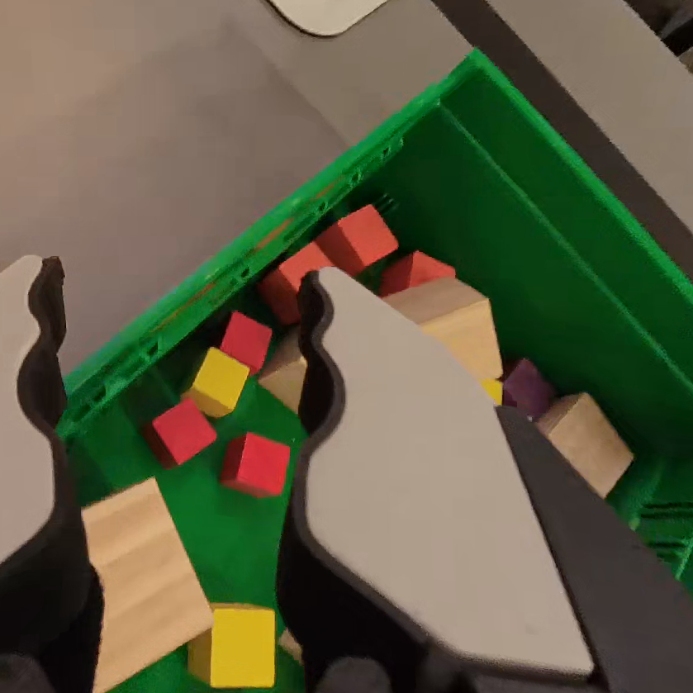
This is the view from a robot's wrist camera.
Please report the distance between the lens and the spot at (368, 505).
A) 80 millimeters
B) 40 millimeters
A)

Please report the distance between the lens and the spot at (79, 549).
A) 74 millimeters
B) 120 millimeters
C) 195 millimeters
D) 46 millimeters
A)

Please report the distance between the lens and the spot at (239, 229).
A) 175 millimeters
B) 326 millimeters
B)

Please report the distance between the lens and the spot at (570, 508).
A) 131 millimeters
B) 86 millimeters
B)

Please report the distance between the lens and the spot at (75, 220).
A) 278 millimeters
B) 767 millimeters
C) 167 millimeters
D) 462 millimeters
A)

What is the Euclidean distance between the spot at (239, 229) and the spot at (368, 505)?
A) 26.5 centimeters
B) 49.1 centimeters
A)

